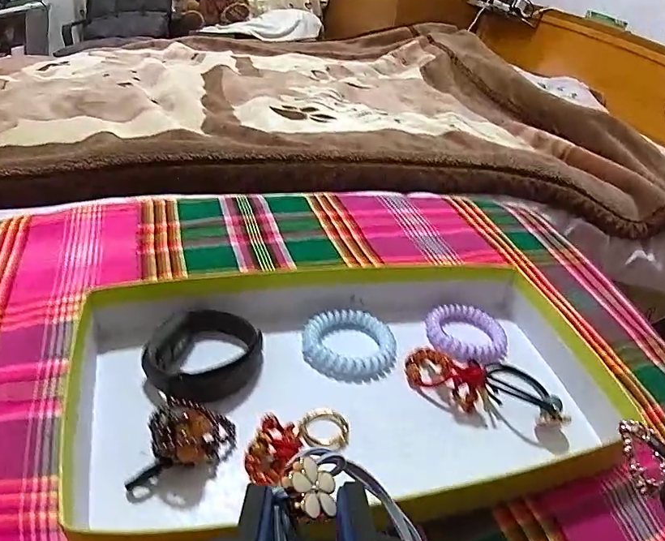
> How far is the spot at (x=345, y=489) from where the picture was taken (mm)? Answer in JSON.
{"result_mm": 109}
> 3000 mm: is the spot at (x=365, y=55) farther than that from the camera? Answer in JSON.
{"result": false}
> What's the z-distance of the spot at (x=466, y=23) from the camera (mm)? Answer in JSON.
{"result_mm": 1945}
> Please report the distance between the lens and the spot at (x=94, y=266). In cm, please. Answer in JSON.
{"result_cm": 32.4}
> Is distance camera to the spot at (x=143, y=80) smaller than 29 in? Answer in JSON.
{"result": false}
